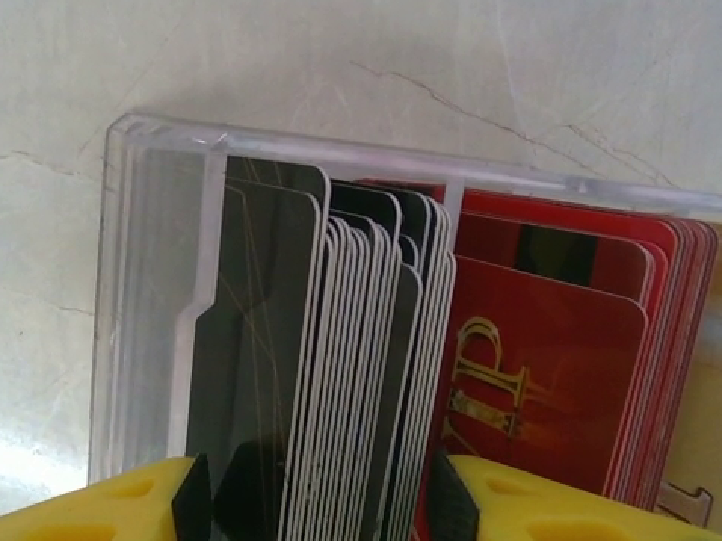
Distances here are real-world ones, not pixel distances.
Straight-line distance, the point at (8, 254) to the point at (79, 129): 3 cm.
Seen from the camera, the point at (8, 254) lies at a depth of 11 cm.
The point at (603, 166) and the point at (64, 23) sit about 13 cm from each other.
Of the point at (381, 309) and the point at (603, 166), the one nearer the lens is the point at (381, 309).
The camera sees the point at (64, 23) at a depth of 11 cm.
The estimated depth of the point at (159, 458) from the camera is 13 cm.
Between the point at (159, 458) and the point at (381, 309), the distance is 8 cm.
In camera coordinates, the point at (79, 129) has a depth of 11 cm.
